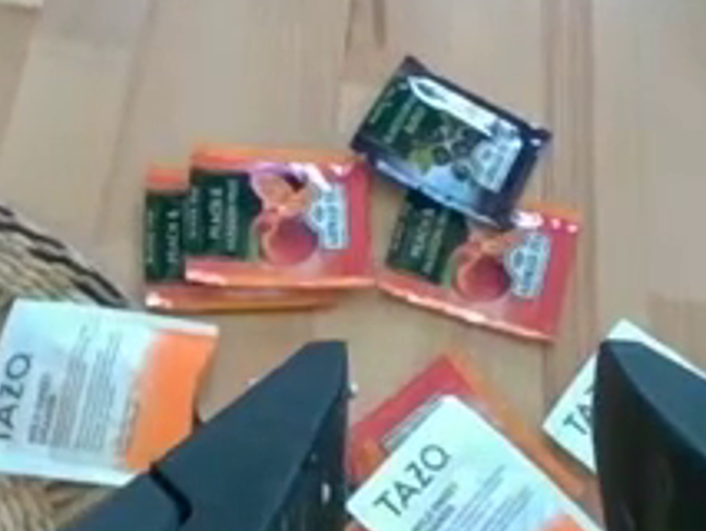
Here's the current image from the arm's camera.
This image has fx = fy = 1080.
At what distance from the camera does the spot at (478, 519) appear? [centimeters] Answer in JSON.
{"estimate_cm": 39.6}
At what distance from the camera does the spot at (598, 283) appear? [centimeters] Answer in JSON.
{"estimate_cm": 45.9}
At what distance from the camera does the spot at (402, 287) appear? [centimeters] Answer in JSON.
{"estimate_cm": 44.3}
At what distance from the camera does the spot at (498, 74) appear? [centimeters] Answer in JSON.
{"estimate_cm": 50.2}
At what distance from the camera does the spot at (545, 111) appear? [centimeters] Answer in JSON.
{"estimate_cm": 49.6}
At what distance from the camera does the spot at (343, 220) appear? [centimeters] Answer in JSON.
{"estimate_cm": 44.7}
